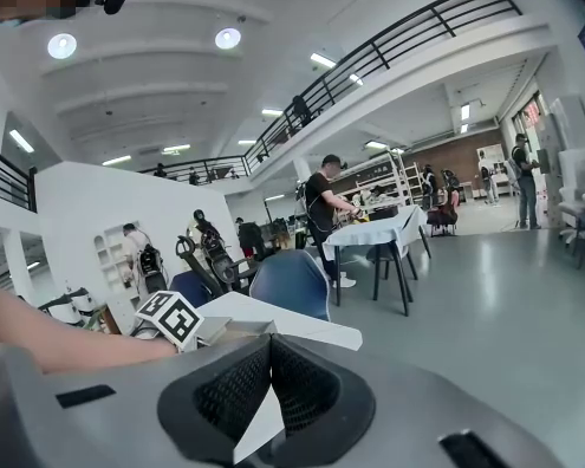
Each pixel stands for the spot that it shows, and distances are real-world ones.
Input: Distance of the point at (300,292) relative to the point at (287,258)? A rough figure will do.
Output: 0.2 m.
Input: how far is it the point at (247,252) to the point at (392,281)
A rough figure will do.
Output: 2.8 m.
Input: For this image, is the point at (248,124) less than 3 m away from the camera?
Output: No.
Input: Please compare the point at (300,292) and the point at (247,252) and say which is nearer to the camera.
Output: The point at (300,292).
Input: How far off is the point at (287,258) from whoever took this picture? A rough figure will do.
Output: 1.0 m.
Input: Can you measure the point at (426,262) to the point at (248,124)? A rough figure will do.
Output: 7.3 m.
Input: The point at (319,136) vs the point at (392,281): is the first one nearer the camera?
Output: No.
